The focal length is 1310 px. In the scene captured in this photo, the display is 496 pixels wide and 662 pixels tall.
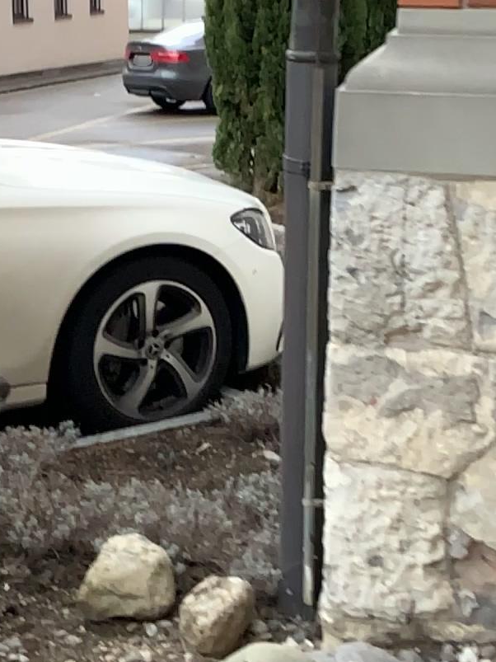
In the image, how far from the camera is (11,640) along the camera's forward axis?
2.95 m

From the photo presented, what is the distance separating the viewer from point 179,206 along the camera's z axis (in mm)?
4600

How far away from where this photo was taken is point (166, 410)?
4.69 m

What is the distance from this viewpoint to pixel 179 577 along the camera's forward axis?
10.6ft

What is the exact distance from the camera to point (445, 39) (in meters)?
2.44

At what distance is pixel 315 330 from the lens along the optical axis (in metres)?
2.82

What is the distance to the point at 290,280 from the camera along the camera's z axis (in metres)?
2.83

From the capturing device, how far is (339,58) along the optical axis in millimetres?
2483

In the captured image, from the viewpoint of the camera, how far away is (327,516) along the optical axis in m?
2.66
